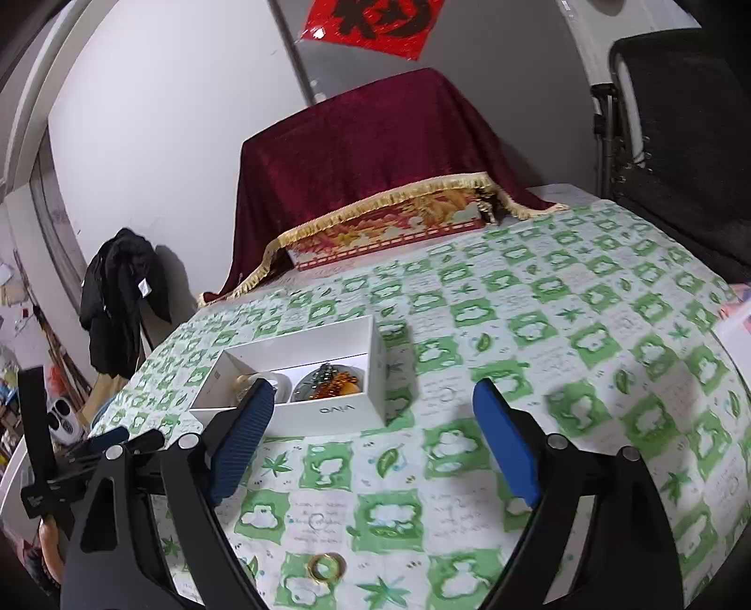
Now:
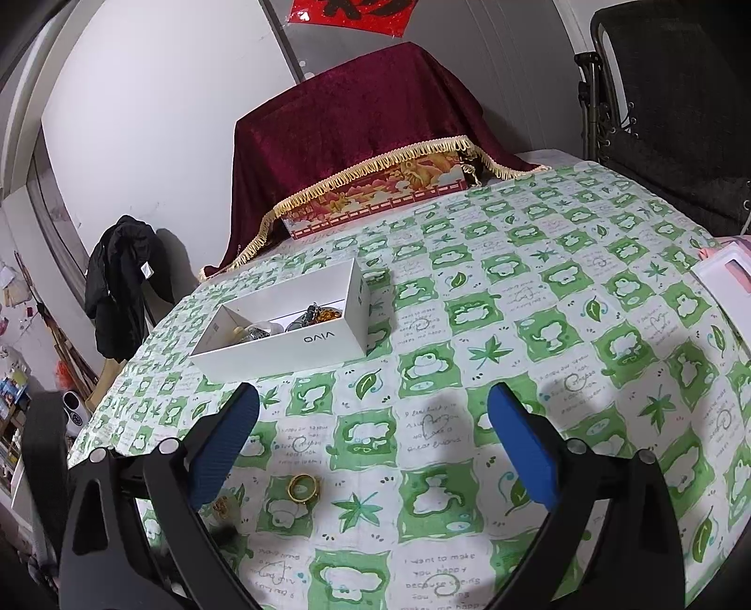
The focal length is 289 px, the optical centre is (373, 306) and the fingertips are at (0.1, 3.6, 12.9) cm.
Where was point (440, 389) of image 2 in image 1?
[469, 471]
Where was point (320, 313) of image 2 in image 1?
[335, 376]
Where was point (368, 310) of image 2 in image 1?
[385, 373]
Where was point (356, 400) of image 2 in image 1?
[377, 479]
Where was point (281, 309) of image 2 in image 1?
[289, 360]
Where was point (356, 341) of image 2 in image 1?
[375, 411]
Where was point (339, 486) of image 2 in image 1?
[363, 568]
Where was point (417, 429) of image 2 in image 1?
[444, 514]
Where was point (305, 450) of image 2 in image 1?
[323, 529]
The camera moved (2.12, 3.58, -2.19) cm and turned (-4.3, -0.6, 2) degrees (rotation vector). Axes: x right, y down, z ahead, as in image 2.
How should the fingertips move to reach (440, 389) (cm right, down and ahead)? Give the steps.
Match in image 1: (469, 471)
Lens distortion: too large to triangulate
Depth ≈ 18.3 cm
Right of the camera ≈ 4.5 cm
Down from the camera ≈ 5.5 cm
Offset = (right, down, depth) − fingertips = (4.5, 5.5, 18.3) − (0.1, 3.6, 12.9) = (4.4, 1.9, 5.4) cm
Between the fingers? no
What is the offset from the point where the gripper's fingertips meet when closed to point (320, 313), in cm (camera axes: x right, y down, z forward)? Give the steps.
Match in image 1: (335, 376)
Lens distortion: small
Corrected for the turn = (335, 376) rotated by (4.3, 0.6, -2) degrees = (341, 355)
Disparity in y = 355 − 313 = 42 px
Pixels from centre = 355 − 306 = 49 px
Depth = (focal length × move down − pixels from centre × move ahead) / disparity = (289 × 3.58 − 49 × (-2.19)) / 42 = (1034.62 − (-107.31)) / 42 = 1141.93 / 42 = 27.2 cm
Right of the camera = (x − centre x) × depth / focal length = (320 − 373) × 27.2 / 289 = -5.0 cm
Down from the camera = (y − centre y) × depth / focal length = (313 − 306) × 27.2 / 289 = 0.7 cm
Offset = (right, down, depth) − fingertips = (-5.0, 0.7, 27.2) − (0.1, 3.6, 12.9) = (-5.1, -2.9, 14.3) cm
Between the fingers? no
